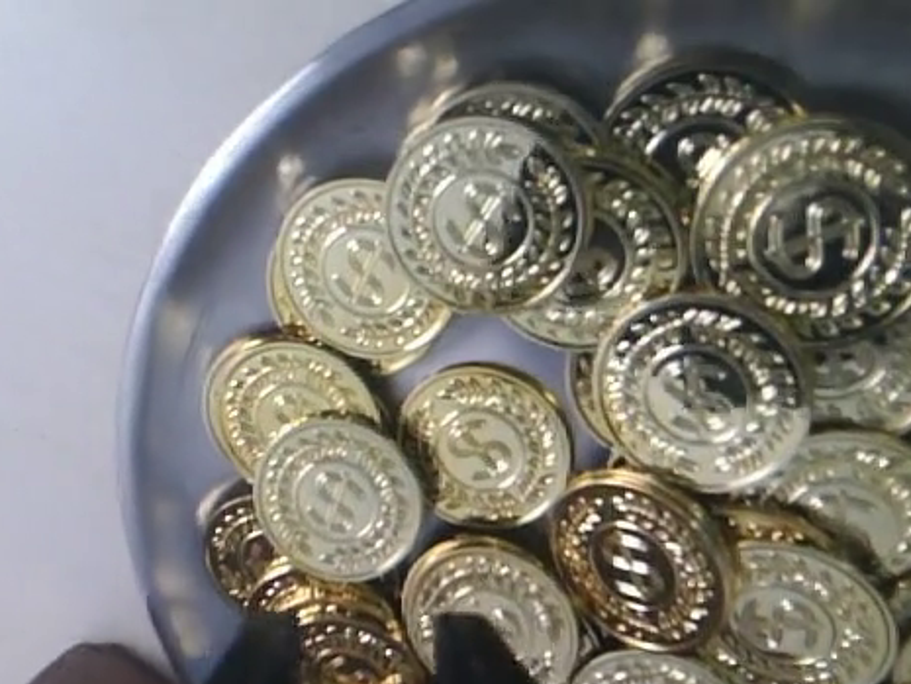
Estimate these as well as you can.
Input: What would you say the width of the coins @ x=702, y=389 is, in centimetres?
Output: Best guess: 3.0 cm.
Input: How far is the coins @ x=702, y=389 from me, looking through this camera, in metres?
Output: It's about 0.156 m away.
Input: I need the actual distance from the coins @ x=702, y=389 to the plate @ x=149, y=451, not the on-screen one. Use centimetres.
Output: Close to 10.7 cm.
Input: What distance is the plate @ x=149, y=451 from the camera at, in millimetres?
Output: 197 mm, roughly.
